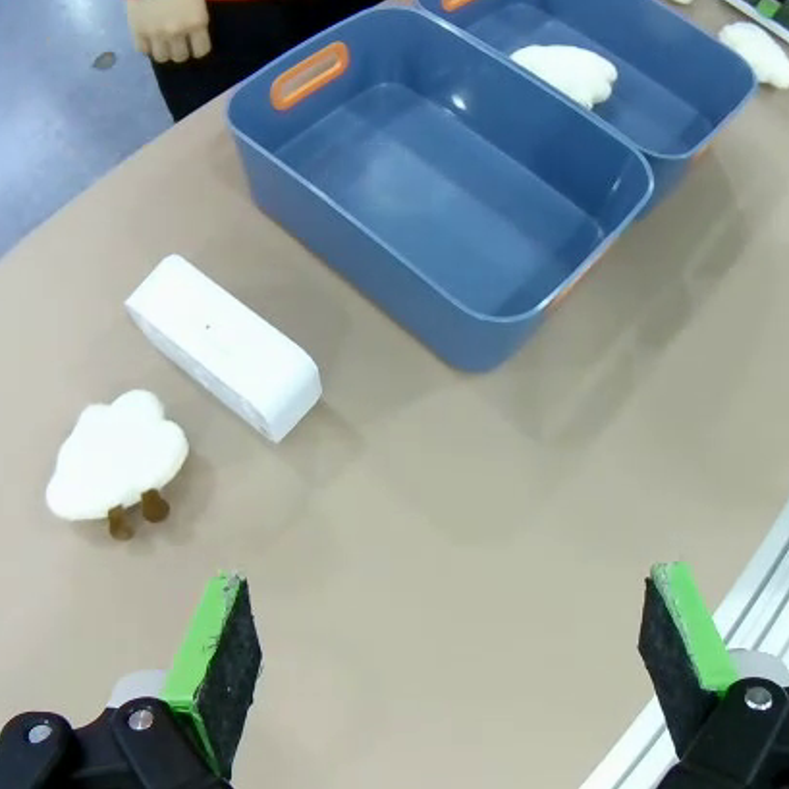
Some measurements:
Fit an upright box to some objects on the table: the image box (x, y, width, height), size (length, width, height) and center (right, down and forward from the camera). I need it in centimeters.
white electronic device: [125, 255, 197, 187], [13.4, 5.4, 7.3], [-11.3, -2.2, 46.0] cm
blue plastic bin: [230, 8, 422, 362], [28.7, 21.4, 9.5], [2.3, -17.2, 51.5] cm

